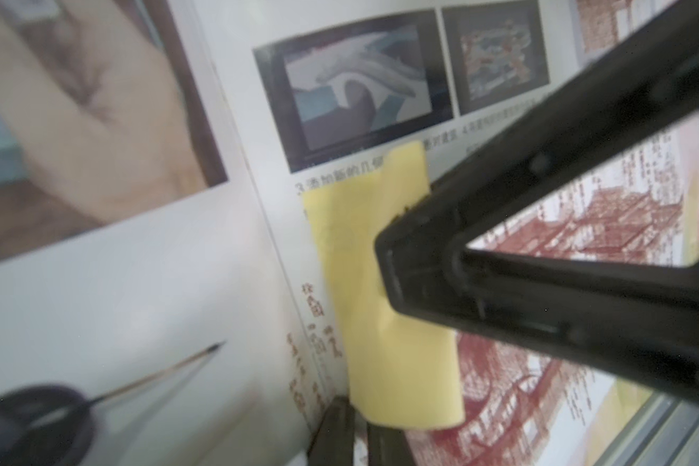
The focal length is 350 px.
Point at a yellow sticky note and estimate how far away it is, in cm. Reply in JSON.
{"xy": [388, 334], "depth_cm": 9.1}
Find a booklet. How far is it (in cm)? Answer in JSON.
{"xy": [79, 324], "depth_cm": 6.4}
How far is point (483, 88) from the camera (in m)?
0.10
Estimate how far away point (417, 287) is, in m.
0.08
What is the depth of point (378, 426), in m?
0.08
